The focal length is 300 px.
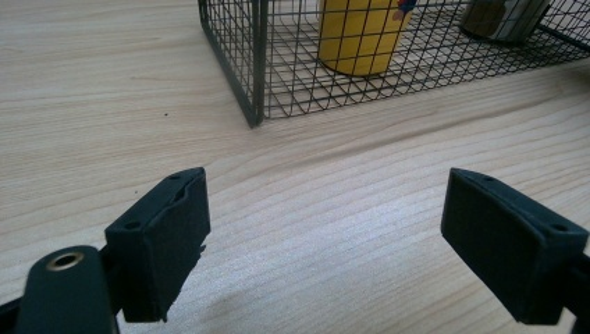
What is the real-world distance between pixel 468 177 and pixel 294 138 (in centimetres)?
11.0

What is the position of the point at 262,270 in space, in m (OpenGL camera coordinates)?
(-0.013, -0.042, -0.124)

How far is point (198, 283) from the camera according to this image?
118mm

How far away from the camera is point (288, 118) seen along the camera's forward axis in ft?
0.628

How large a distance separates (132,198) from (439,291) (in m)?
0.141

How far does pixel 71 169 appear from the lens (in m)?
0.150

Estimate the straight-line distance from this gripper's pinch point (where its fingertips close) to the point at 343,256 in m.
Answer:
0.038

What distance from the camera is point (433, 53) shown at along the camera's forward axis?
0.275 m

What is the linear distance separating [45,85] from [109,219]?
0.124m

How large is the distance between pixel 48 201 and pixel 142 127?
0.060 meters

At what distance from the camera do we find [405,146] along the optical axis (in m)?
0.184

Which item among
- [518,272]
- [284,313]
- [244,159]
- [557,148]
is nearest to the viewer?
[518,272]

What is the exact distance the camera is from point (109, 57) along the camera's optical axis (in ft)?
0.729

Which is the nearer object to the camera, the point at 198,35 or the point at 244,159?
the point at 244,159

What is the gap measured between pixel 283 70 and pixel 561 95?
22.7 centimetres

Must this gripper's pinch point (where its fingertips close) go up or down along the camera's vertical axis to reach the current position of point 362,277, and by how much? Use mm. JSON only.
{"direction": "down", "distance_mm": 38}

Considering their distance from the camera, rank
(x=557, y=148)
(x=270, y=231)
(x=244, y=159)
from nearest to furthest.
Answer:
(x=270, y=231)
(x=244, y=159)
(x=557, y=148)

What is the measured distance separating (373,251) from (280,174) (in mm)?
60

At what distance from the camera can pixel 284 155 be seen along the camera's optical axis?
17.0cm

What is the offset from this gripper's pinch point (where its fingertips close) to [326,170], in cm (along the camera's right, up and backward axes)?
(0.7, 0.6, -5.1)

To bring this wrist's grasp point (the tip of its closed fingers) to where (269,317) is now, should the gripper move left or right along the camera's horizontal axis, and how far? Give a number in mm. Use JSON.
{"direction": "left", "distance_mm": 19}

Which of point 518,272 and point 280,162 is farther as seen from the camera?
point 280,162

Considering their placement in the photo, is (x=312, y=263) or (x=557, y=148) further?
(x=557, y=148)

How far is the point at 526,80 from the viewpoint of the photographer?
25.7 cm

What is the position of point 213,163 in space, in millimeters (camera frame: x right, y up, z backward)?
(-43, 2, -161)

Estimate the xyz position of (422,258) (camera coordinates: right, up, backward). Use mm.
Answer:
(56, -40, -134)

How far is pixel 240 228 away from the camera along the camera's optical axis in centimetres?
13.6
